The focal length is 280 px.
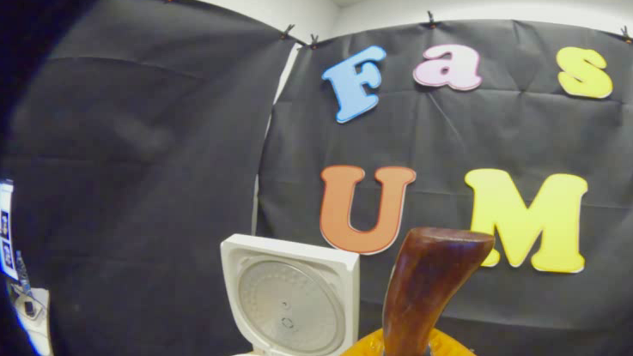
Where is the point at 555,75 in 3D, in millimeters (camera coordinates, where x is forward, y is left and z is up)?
(586, -705, 434)

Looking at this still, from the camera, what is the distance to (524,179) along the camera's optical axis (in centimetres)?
58.8

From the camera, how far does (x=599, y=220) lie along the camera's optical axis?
42.1cm

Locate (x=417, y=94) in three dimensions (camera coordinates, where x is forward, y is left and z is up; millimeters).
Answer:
(846, -314, 327)

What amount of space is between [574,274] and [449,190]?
1.468 feet

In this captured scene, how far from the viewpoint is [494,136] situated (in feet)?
2.201

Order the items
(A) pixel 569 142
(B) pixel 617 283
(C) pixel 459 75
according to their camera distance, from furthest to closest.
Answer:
(C) pixel 459 75, (A) pixel 569 142, (B) pixel 617 283

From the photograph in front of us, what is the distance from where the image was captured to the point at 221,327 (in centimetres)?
83.6

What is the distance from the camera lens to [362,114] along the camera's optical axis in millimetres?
939

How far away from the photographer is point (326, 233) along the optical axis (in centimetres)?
86.6

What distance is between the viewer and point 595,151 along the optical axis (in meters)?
0.472

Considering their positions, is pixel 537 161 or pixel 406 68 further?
pixel 406 68

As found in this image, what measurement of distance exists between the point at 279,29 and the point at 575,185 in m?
1.364

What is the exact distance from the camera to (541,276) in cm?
47.7

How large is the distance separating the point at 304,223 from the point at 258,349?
554 mm

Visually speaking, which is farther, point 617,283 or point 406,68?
point 406,68

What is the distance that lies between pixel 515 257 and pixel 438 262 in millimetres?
686

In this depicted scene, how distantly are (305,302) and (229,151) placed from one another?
760mm

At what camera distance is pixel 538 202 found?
1.794 feet

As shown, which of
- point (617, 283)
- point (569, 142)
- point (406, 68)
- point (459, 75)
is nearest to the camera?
point (617, 283)

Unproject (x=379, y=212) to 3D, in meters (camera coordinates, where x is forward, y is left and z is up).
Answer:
(0.802, -0.186, -0.116)

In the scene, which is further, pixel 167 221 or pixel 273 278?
pixel 167 221

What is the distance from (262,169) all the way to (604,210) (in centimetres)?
114.6
